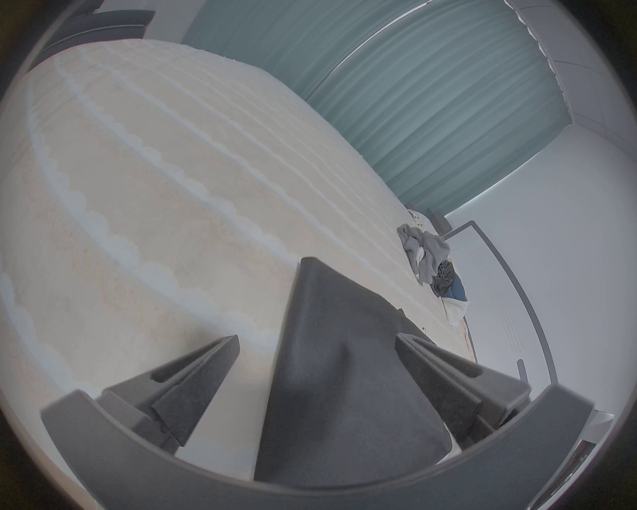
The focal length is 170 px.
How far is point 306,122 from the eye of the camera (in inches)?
19.85

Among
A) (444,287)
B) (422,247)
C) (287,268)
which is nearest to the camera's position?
(287,268)

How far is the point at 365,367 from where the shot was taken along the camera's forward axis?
5.58 inches

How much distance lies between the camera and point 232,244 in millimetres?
126

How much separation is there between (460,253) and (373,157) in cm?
108.0

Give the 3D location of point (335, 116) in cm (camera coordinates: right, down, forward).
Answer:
(14.3, -112.0, 114.7)

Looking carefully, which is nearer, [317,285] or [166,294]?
[166,294]

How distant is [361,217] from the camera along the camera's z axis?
354 mm

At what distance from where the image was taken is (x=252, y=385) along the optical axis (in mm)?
86

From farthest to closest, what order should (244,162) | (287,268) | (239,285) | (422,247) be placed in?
(422,247)
(244,162)
(287,268)
(239,285)

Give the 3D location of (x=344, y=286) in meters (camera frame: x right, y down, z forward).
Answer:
(0.027, 0.031, 0.175)

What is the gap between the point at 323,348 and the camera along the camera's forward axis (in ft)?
0.41

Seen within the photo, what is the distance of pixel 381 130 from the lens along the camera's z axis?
45.71 inches

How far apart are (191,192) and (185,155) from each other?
0.168 ft

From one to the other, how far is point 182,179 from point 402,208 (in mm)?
1181

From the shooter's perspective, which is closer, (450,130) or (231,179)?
(231,179)

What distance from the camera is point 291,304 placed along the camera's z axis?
13.1cm

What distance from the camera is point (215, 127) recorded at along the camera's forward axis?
0.17m

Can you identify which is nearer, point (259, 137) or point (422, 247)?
point (259, 137)

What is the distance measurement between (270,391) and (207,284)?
0.258 ft

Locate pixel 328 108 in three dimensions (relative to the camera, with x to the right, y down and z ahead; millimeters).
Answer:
(84, -1170, 1114)

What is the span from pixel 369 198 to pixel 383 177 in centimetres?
115.3

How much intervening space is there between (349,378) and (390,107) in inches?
64.23
